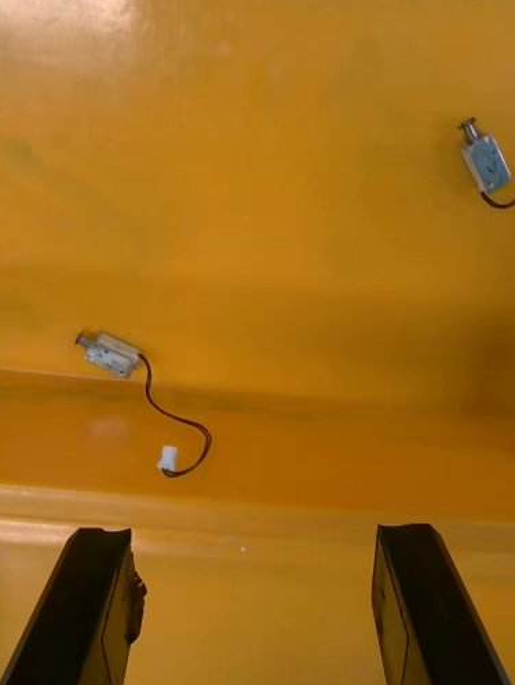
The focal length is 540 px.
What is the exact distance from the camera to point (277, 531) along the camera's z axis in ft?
0.69

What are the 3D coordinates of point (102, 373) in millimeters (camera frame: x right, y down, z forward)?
(-71, 14, 249)

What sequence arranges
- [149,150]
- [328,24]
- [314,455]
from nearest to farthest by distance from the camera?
[328,24]
[149,150]
[314,455]

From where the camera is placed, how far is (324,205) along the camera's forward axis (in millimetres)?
216

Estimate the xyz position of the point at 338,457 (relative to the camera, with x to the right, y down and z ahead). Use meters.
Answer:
(0.034, 0.048, 0.231)

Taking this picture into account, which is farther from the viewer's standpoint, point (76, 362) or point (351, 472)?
point (76, 362)

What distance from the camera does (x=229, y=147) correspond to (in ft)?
0.67

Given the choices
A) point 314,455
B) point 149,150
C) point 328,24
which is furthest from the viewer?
point 314,455

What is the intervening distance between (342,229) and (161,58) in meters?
0.10

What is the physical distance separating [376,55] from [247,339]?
127mm

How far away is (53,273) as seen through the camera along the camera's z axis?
8.98 inches

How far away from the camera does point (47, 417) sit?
23.2 centimetres

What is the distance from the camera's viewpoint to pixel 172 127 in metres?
0.20

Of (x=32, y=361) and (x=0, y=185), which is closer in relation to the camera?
(x=0, y=185)

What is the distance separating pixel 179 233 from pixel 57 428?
0.311 ft

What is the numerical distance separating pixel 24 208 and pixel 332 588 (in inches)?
10.12

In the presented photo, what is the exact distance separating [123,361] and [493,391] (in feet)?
0.57

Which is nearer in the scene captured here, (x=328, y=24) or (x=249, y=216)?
(x=328, y=24)

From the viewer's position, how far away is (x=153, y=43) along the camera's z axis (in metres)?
0.19

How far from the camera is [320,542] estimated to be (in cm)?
21.3

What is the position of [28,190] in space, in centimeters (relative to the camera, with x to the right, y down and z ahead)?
(-9.2, -6.1, 21.1)

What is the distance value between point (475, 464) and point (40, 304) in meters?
0.20

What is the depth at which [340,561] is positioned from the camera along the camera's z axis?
8.55 inches
